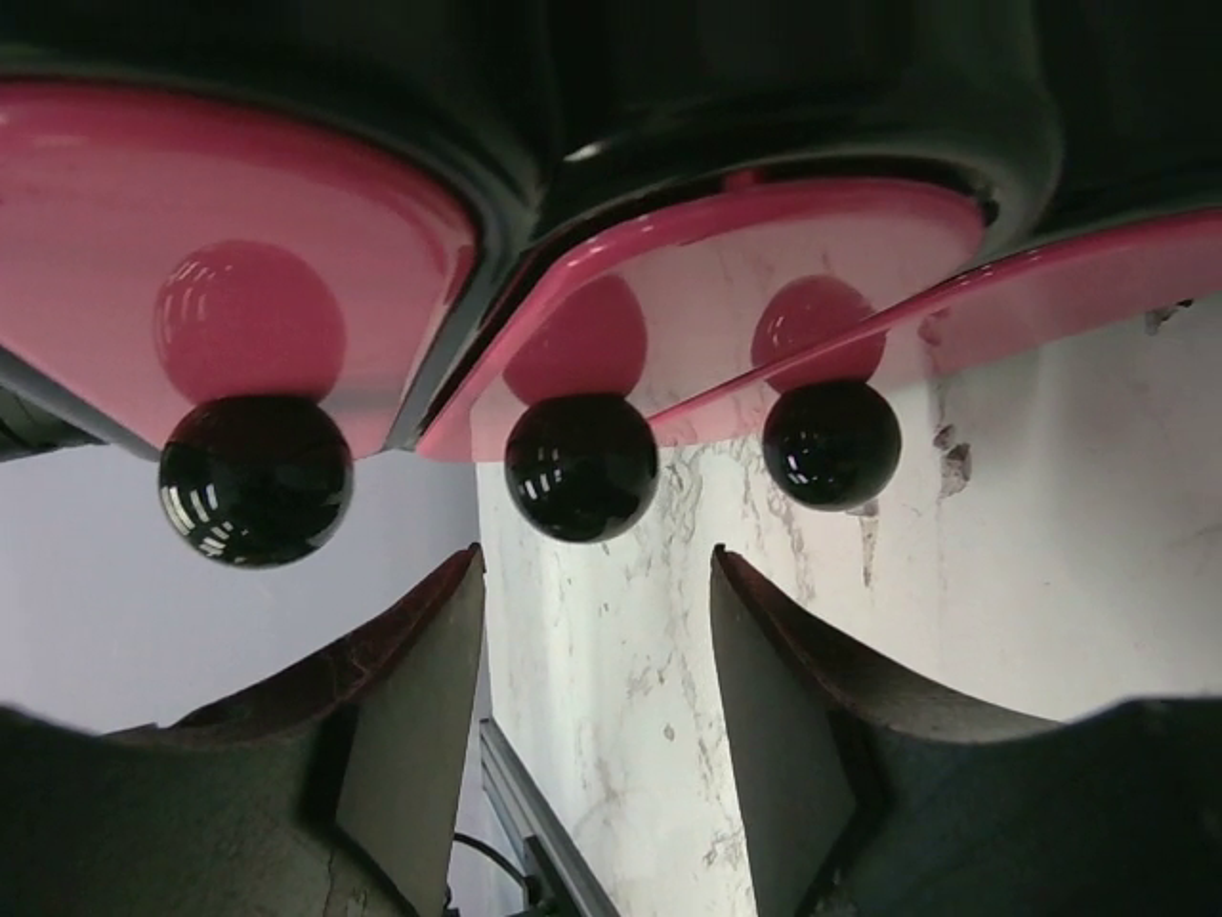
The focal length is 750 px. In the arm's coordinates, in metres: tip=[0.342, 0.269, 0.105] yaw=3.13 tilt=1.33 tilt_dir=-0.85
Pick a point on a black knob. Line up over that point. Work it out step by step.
Black knob: pixel (256, 469)
Going straight down, the gripper lands at: (950, 535)
Gap right in the image ≈ 0.009 m (measured in the arm's xy plane; from this camera angle, the point appears left of the landing spot)
Gap up in the image ≈ 0.022 m
Image right, in the arm's axes = (cos(yaw), sin(yaw)) = (cos(3.13), sin(3.13)) = (-1.000, 0.012)
Image up, in the arm's axes = (-sin(yaw), cos(yaw)) = (-0.012, -1.000)
Move = gap right × image right + gap up × image up = 0.009 × (-1.000, 0.012) + 0.022 × (-0.012, -1.000) = (-0.009, -0.022) m
Goal = tip + move = (0.342, 0.269) + (-0.009, -0.022) = (0.333, 0.247) m
Length of the move = √((-0.009)² + (-0.022)²) = 0.024 m
Lined up already (within 0.02 m)? 0.024 ≥ 0.02, so no
